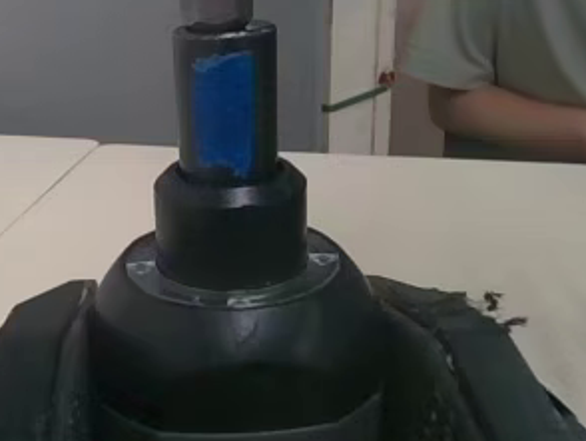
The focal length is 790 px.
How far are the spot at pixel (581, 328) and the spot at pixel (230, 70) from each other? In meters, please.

0.326 meters

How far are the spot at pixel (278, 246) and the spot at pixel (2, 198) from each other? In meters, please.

0.454 meters

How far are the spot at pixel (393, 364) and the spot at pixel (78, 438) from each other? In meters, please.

0.035 meters

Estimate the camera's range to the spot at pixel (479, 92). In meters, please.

0.920 meters

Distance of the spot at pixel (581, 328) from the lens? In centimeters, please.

36.9 centimeters

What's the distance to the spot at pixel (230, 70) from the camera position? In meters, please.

0.077 meters

